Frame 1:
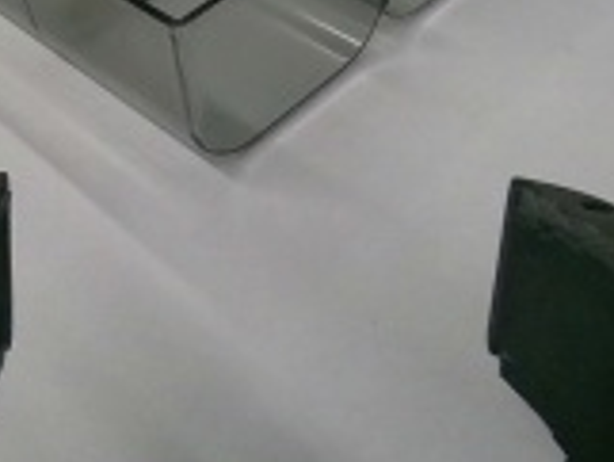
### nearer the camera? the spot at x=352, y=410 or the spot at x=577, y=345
the spot at x=577, y=345

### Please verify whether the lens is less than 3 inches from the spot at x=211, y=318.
no

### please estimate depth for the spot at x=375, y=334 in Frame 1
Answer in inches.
6.2 inches

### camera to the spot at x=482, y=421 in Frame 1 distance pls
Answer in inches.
5.8 inches

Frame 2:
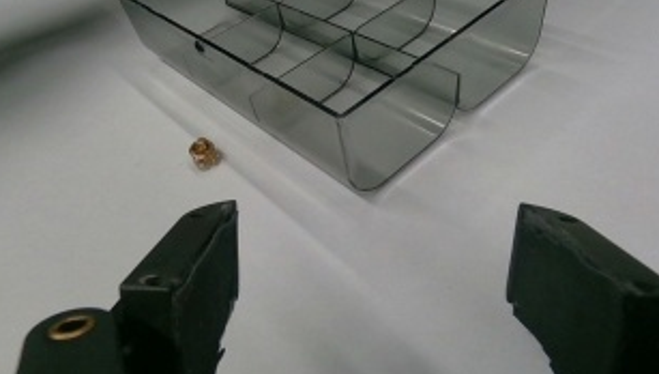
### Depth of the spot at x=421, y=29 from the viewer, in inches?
9.9 inches

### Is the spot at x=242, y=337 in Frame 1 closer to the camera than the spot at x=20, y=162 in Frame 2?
yes

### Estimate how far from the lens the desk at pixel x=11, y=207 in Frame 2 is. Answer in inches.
8.5 inches

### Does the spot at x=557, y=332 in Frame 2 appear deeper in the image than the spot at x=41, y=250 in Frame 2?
no

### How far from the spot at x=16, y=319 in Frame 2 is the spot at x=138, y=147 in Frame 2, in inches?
3.7 inches

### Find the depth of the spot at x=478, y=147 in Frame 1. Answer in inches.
7.3 inches

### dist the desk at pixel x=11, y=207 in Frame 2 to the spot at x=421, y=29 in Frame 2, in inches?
8.7 inches

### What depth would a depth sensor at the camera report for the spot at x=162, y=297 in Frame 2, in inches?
2.5 inches

